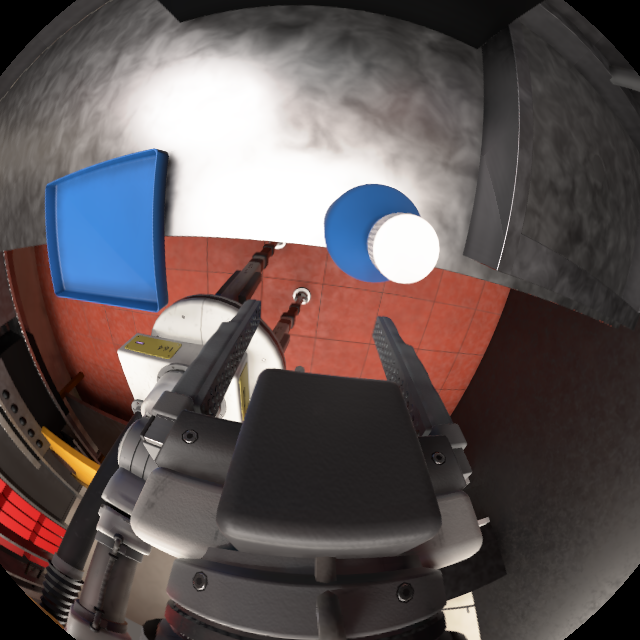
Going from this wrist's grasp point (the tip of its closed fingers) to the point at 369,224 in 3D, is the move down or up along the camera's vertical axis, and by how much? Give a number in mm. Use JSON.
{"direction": "up", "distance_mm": 61}

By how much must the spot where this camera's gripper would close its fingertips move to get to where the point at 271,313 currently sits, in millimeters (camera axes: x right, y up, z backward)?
(-275, 36, -1194)

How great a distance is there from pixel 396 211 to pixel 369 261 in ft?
0.132

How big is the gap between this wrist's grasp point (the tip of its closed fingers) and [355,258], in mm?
51

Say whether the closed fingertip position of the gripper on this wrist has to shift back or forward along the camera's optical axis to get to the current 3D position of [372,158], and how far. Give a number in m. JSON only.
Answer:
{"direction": "forward", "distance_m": 0.104}

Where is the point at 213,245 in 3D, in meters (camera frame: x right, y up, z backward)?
(-0.579, 0.405, -1.189)

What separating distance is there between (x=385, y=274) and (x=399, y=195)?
86mm

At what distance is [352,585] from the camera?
0.019 m

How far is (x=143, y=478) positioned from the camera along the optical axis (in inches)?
8.38

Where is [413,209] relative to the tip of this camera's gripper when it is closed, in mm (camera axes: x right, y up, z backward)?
(73, 84, 4)

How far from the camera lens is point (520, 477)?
83.7 centimetres

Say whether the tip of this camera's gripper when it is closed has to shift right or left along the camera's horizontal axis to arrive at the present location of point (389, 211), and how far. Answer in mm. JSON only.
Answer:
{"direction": "right", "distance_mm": 47}

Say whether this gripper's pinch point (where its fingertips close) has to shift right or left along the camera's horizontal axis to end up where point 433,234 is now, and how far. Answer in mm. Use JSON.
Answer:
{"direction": "right", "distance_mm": 61}

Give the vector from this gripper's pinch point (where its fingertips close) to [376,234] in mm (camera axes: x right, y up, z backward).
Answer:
(29, 42, 55)

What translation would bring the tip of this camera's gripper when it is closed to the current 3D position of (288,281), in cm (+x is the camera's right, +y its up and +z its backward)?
(-16.8, 20.5, -111.1)

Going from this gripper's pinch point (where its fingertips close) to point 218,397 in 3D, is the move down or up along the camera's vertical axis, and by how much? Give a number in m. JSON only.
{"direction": "down", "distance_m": 0.033}

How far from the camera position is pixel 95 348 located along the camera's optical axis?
152.5 centimetres

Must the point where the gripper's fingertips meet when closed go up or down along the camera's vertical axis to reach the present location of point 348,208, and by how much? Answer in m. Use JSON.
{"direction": "up", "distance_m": 0.080}

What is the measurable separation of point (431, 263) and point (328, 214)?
0.099 metres

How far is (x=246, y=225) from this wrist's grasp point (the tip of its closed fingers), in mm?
223
